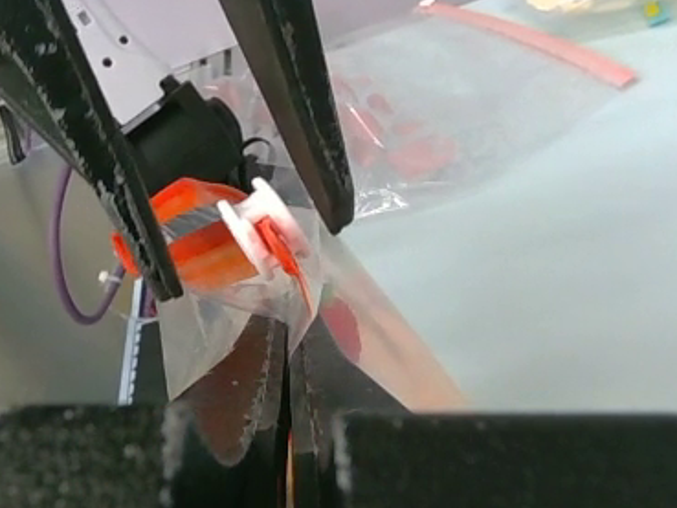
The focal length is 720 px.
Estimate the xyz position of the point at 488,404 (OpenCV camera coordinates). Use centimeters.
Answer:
(8.5, 8.5, 42.1)

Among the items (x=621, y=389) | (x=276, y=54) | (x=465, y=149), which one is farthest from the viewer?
(x=465, y=149)

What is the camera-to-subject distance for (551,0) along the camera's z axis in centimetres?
57.5

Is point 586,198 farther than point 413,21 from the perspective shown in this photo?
No

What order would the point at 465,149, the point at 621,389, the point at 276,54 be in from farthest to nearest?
1. the point at 465,149
2. the point at 621,389
3. the point at 276,54

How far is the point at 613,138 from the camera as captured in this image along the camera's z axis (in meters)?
0.517

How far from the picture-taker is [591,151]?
0.516m

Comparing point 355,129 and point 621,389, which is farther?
point 355,129

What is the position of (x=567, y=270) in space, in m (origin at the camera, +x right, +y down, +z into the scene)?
(0.142, 0.010, 0.458)

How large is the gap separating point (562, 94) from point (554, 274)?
0.172 meters

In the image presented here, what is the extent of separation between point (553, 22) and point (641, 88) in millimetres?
110

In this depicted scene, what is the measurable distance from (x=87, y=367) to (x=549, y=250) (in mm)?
341

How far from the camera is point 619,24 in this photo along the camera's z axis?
588mm

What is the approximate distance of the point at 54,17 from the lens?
0.113 meters

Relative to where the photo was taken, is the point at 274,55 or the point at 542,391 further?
the point at 542,391

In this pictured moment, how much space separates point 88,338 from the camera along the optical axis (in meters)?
0.556

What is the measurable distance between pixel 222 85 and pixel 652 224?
0.449 m

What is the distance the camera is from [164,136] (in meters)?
0.456

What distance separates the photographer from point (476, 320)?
1.506 feet

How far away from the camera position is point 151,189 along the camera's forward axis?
0.454 meters

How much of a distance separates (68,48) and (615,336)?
37.3cm

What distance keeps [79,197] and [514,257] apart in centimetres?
42.2

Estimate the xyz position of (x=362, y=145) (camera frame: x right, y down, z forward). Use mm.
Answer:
(19, -87, 577)
